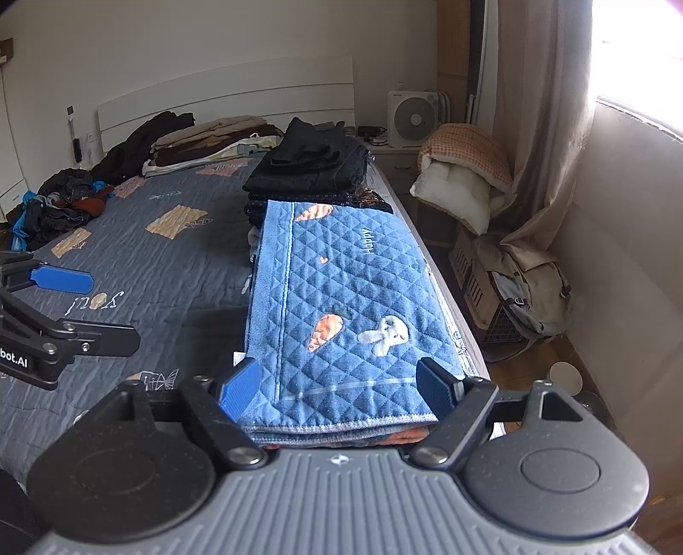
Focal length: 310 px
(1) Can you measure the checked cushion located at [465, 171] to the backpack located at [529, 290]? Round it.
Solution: 0.6 metres
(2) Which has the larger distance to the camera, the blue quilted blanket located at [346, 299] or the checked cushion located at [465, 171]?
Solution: The more distant is the checked cushion.
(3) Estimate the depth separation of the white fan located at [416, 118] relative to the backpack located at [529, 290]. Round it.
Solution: 0.6 metres behind.
